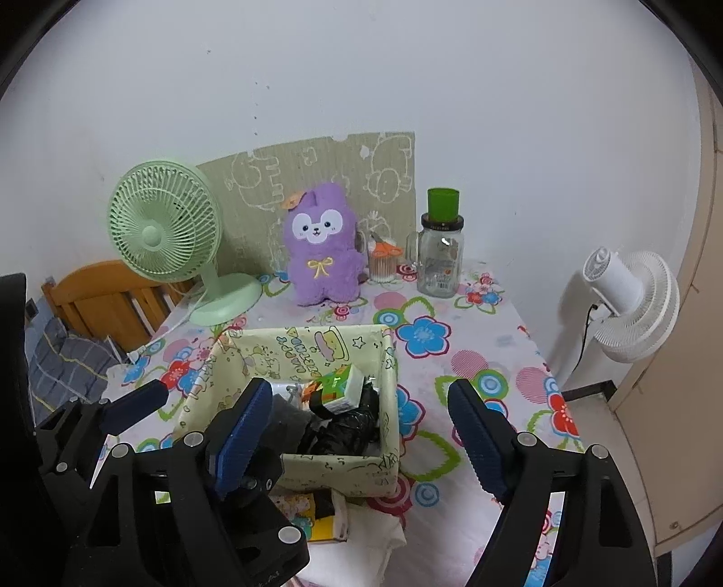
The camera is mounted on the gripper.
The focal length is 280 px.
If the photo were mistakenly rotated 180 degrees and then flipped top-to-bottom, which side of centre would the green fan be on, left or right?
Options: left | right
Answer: right
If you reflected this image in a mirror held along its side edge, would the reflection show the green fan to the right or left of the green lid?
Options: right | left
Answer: right
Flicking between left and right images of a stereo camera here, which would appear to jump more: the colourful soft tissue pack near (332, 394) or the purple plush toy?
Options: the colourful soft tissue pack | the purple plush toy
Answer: the colourful soft tissue pack
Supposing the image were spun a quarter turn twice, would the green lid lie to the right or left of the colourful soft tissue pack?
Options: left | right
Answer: left
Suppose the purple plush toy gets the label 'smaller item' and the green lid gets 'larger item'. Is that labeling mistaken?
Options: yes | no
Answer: yes
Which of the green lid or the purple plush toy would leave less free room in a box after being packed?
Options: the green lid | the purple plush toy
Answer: the purple plush toy
